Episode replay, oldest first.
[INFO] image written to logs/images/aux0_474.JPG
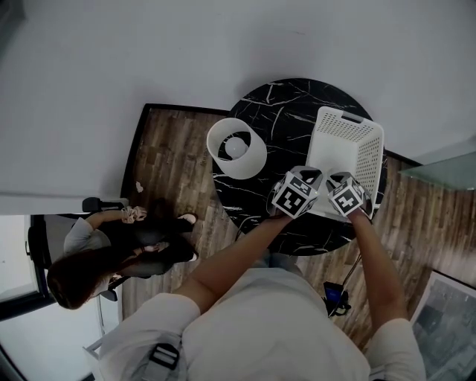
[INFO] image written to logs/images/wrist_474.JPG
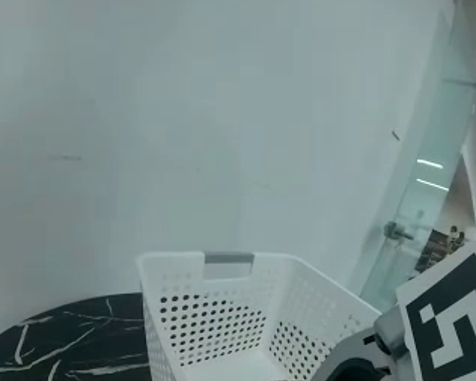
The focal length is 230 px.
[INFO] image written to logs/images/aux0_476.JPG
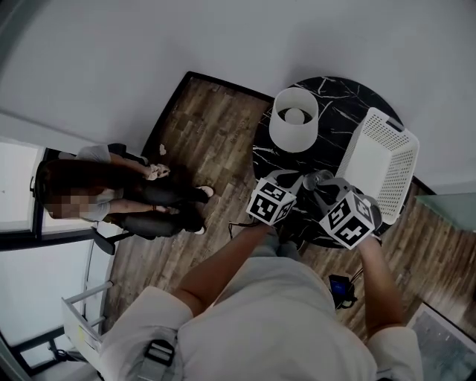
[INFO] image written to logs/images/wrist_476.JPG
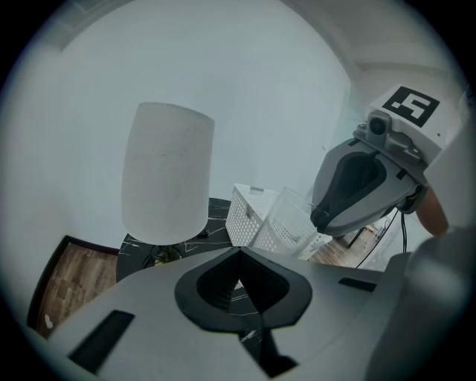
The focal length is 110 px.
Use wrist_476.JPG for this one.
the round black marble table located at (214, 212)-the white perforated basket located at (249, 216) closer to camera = white perforated basket
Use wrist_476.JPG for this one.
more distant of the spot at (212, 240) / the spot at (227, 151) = spot at (227, 151)
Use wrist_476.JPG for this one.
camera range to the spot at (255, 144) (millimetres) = 687
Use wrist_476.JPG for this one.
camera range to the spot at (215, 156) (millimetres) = 638
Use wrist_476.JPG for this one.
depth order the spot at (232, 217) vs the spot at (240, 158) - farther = spot at (240, 158)
